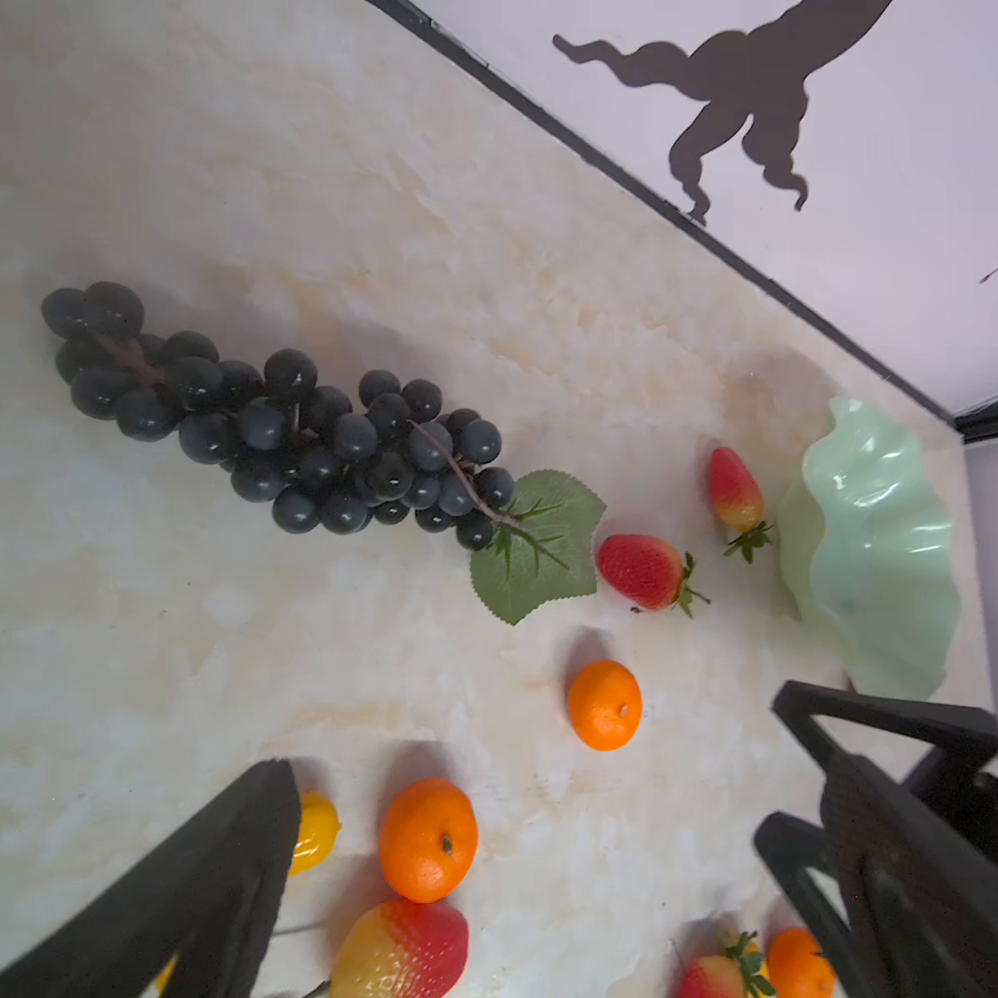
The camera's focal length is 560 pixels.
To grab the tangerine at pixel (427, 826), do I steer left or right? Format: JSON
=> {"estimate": "left"}
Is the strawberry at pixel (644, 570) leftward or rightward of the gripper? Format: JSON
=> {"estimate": "right"}
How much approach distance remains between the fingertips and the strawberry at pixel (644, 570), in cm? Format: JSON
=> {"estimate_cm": 21.2}
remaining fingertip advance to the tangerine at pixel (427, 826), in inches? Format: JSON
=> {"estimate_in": 3.4}
